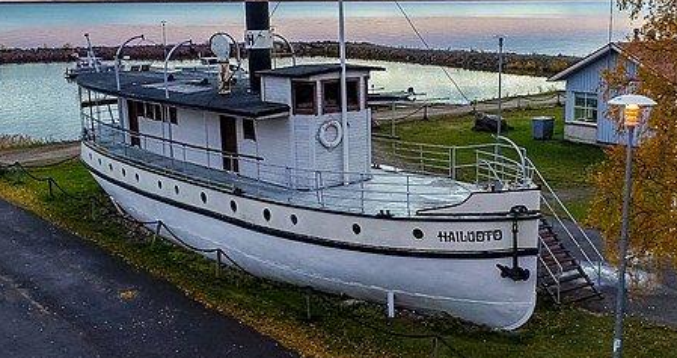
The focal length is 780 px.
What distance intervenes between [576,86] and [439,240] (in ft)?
69.1

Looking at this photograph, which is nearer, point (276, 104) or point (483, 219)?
point (483, 219)

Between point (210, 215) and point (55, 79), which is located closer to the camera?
point (210, 215)

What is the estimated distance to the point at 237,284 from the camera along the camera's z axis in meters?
18.5

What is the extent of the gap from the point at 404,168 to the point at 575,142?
14.0 metres

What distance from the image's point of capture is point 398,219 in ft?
50.3

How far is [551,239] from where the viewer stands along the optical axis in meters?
17.8

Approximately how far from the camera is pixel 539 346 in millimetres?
14559

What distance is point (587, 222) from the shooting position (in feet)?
44.5

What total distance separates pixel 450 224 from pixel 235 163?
744 cm

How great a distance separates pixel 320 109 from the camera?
17894mm

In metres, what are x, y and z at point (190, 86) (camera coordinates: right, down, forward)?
(-4.29, -2.70, 23.14)

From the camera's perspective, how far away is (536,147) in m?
33.7

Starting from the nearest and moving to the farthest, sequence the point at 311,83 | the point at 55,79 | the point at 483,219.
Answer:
the point at 483,219 → the point at 311,83 → the point at 55,79

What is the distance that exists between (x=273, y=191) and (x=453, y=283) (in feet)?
17.1

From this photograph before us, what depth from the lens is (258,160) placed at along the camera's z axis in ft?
63.2

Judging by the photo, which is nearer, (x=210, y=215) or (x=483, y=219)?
(x=483, y=219)

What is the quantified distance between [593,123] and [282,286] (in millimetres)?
20103

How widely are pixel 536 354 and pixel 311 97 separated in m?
7.64

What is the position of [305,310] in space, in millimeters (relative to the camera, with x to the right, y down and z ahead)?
(-688, 2801, 16729)

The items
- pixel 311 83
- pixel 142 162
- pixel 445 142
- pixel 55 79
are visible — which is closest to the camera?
pixel 311 83

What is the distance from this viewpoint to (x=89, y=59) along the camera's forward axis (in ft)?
96.2

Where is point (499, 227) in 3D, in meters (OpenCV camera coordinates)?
(3.11, 0.93, 14.71)
